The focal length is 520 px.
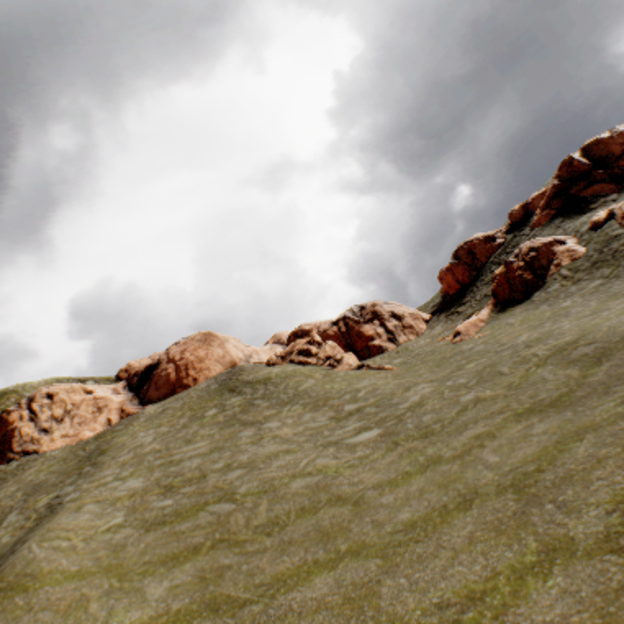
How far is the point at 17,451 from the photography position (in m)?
44.4

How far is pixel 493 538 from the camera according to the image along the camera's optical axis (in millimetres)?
10260

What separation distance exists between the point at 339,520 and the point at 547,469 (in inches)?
201

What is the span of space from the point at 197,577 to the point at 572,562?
8.50m

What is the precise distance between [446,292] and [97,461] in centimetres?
3317

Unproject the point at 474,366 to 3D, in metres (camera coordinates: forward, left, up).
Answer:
(23.82, -7.16, -2.19)

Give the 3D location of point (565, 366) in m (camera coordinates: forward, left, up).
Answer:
(17.19, -8.08, -1.58)

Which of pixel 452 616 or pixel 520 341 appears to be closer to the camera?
pixel 452 616

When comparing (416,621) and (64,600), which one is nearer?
(416,621)

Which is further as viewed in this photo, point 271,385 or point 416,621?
point 271,385

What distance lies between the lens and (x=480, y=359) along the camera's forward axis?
965 inches

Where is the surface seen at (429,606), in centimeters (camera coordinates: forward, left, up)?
(907, -186, -454)

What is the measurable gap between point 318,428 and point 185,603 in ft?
40.2

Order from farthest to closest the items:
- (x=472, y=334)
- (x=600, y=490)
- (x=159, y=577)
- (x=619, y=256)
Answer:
(x=472, y=334) > (x=619, y=256) > (x=159, y=577) > (x=600, y=490)

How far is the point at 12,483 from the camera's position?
35.4 meters

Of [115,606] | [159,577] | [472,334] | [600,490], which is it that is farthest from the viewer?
[472,334]

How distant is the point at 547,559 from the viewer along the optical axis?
29.3ft

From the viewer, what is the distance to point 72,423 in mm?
46341

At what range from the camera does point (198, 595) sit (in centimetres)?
1239

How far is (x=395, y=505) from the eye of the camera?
13.5 metres

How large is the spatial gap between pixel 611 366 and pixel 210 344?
38.2 meters

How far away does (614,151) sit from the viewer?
121 ft

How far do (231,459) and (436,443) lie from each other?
917cm
